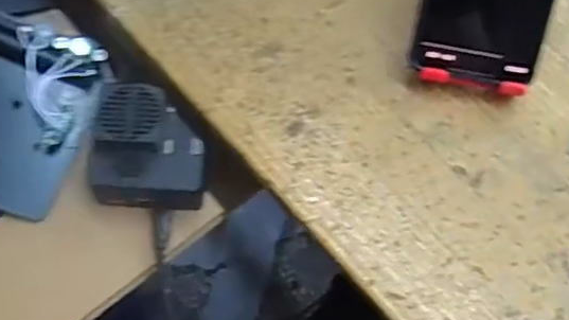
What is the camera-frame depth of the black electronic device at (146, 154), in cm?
40.6
